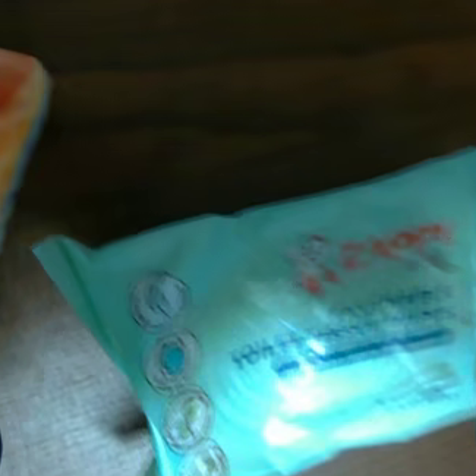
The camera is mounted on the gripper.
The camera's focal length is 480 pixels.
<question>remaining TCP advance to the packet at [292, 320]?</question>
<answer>about 3.1 centimeters</answer>
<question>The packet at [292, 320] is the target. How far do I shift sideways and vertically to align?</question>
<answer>right by 1.6 centimeters / up by 0.8 centimeters</answer>
